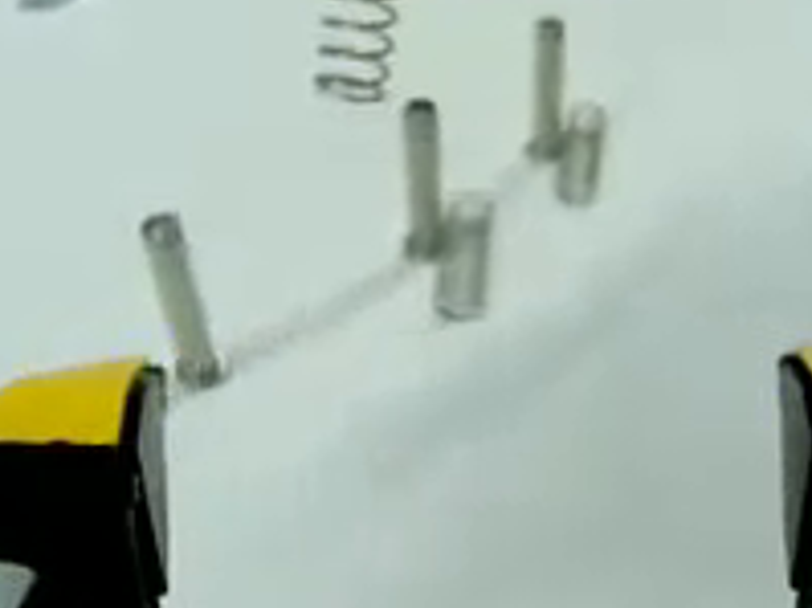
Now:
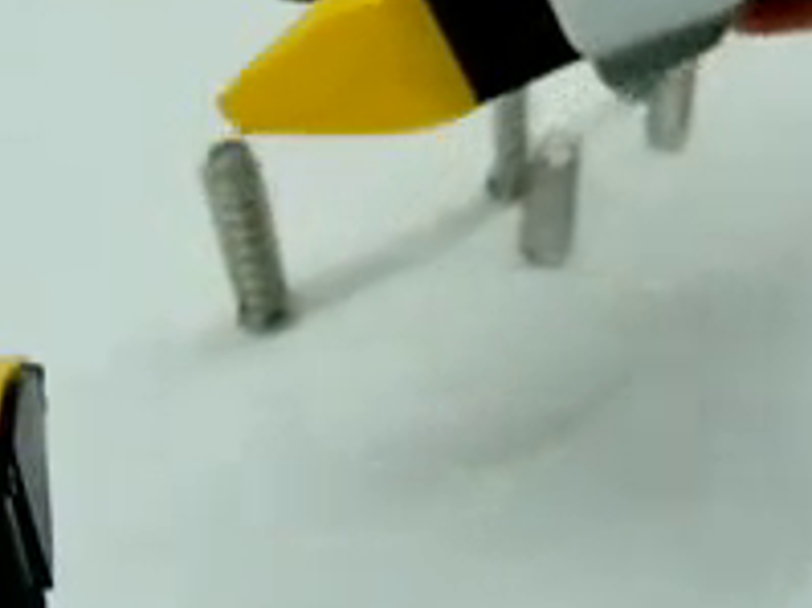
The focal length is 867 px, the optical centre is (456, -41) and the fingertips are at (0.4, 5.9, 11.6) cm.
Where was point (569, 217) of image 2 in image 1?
[482, 274]
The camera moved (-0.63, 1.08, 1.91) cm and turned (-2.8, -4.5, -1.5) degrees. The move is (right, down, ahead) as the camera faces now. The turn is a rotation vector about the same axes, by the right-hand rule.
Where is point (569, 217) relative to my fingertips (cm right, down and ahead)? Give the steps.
In image 1: (482, 274)
Lens distortion: too large to triangulate
Depth ≈ 25.6 cm
Right of the camera ≈ 3.5 cm
Down from the camera ≈ 7.9 cm
Offset = (right, down, depth) − fingertips = (3.5, 7.9, 25.6) − (0.4, 5.9, 11.6) = (3.1, 2.0, 14.0) cm
Would the fingertips close on that exact spot? no
